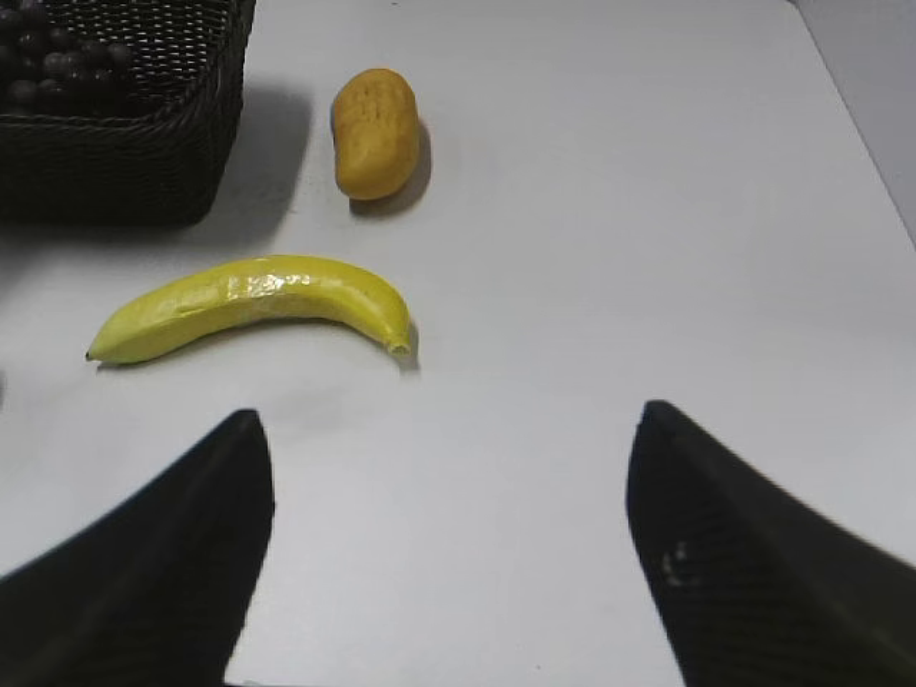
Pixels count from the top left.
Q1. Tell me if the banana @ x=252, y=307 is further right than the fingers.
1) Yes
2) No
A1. 2

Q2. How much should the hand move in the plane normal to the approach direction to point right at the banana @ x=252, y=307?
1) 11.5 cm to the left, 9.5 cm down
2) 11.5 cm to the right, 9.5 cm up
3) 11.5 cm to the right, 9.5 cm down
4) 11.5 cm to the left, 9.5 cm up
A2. 1

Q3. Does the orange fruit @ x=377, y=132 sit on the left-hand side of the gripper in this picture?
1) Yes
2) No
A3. 1

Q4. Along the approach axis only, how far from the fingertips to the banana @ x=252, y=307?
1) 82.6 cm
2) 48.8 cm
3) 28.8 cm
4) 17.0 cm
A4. 3

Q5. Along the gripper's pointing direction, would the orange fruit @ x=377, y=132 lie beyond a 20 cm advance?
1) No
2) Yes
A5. 2

